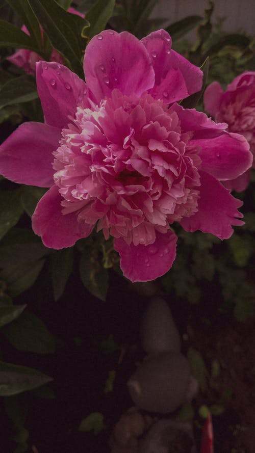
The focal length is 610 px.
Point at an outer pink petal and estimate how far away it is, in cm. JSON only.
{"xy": [117, 64], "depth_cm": 36.2}
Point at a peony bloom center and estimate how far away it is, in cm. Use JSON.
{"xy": [127, 167], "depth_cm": 34.8}
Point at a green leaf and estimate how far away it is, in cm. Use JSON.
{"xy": [30, 335], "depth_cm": 58.4}
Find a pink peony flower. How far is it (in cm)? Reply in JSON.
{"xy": [33, 56], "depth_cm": 50.0}
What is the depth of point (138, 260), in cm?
37.5
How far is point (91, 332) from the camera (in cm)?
80.7
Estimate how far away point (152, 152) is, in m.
0.349
